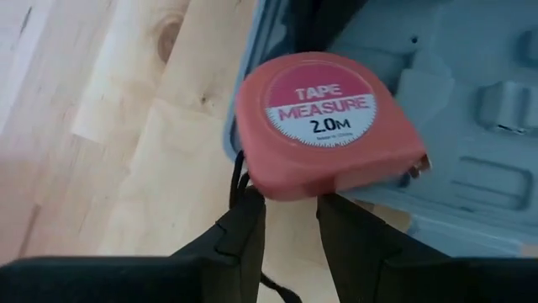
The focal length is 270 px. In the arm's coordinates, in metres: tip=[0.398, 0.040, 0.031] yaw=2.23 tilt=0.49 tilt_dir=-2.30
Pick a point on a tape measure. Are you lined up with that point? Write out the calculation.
Tape measure: at (328, 126)
Where the gripper would land: (296, 201)
Error right in the picture ~ 0.010 m
Error up in the picture ~ 0.025 m
Picture right, in the arm's axes = (cos(yaw), sin(yaw)) = (cos(2.23), sin(2.23)) = (-0.612, 0.790)
Picture up, in the arm's axes = (-sin(yaw), cos(yaw)) = (-0.790, -0.612)
Move = error right * picture right + error up * picture up = 0.010 * (-0.612, 0.790) + 0.025 * (-0.790, -0.612) = (-0.026, -0.007) m
Goal = tip + move = (0.398, 0.040) + (-0.026, -0.007) = (0.372, 0.033) m
Length of the move = sqrt((-0.026)**2 + (-0.007)**2) = 0.027 m
Lined up (within 0.02 m)? 0.027 >= 0.02, so no
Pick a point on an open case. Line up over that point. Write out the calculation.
Open case: at (471, 126)
Where the gripper would land: (296, 201)
Error right in the picture ~ 0.078 m
Error up in the picture ~ 0.032 m
Picture right, in the arm's axes = (cos(yaw), sin(yaw)) = (cos(2.23), sin(2.23)) = (-0.612, 0.790)
Picture up, in the arm's axes = (-sin(yaw), cos(yaw)) = (-0.790, -0.612)
Move = error right * picture right + error up * picture up = 0.078 * (-0.612, 0.790) + 0.032 * (-0.790, -0.612) = (-0.073, 0.042) m
Goal = tip + move = (0.398, 0.040) + (-0.073, 0.042) = (0.325, 0.082) m
Length of the move = sqrt((-0.073)**2 + 0.042**2) = 0.084 m
Lined up before the move (within 0.02 m)? 0.084 >= 0.02, so no
